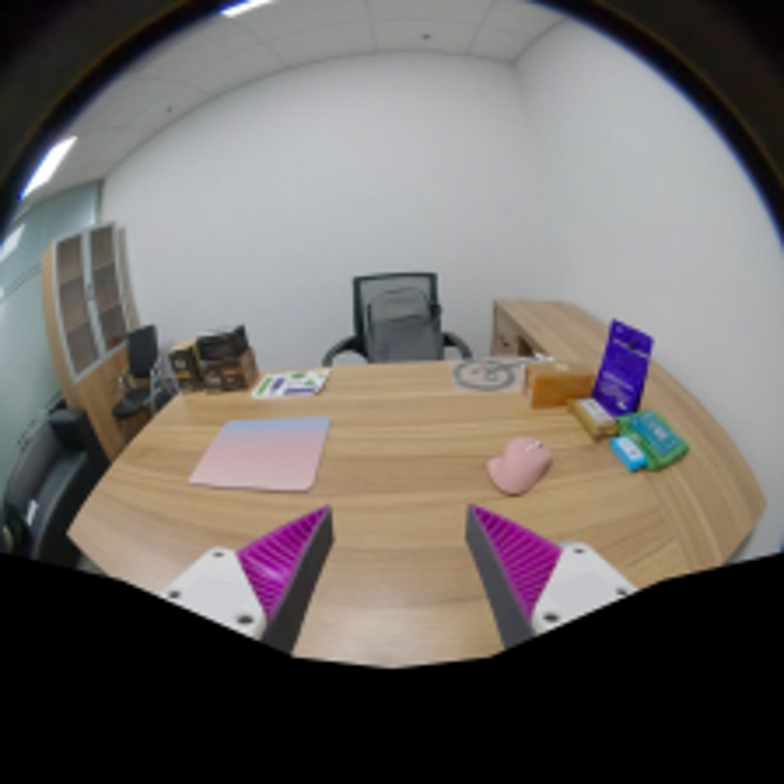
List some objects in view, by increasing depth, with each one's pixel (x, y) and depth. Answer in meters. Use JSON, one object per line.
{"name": "small blue and white box", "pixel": [628, 453], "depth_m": 0.411}
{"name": "pink computer mouse", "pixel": [526, 460], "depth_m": 0.429}
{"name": "purple pouch", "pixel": [628, 351], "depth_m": 0.495}
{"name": "pink and blue mouse pad", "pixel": [285, 453], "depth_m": 0.533}
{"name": "orange box", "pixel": [551, 383], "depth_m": 0.572}
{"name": "dark brown box", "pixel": [183, 358], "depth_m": 0.748}
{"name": "dark brown box", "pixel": [229, 372], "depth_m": 0.757}
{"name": "black office chair", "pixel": [397, 316], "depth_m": 1.367}
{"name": "black office chair", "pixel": [141, 344], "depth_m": 1.695}

